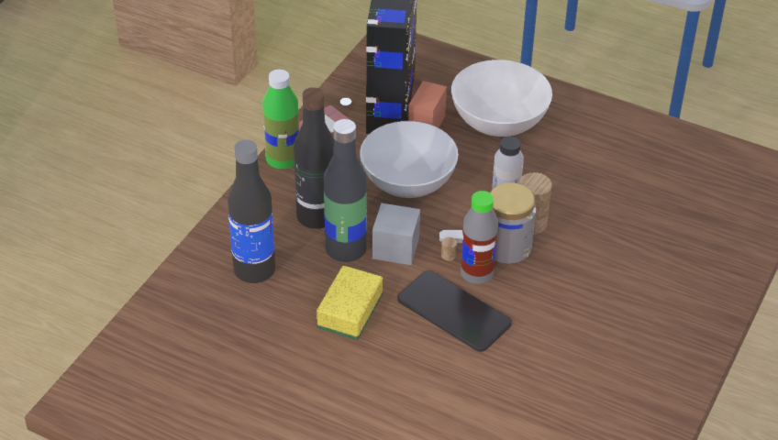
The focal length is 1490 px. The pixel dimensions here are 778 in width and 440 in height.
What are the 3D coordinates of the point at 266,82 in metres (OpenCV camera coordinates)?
(-0.315, -0.352, 3.831)

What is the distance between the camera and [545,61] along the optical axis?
12.820 feet

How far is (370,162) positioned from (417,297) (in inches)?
10.68

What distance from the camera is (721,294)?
2.111 m

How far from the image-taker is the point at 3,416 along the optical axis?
3045 millimetres

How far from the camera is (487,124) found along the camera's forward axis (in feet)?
7.505

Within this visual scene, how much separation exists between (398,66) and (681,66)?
1.383 meters

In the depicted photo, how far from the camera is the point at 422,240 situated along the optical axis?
2.182m

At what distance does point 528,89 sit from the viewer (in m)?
2.390

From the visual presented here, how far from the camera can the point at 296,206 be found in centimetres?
219.3

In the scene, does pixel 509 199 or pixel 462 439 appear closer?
pixel 462 439

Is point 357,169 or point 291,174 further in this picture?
point 291,174

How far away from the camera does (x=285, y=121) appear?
2226 mm

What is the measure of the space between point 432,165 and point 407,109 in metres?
0.112

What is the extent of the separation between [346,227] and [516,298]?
0.259 m

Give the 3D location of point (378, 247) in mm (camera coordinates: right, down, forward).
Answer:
(-15, 39, 2134)

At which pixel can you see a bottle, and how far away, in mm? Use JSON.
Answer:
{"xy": [345, 197], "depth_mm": 2060}

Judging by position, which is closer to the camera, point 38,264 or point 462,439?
point 462,439
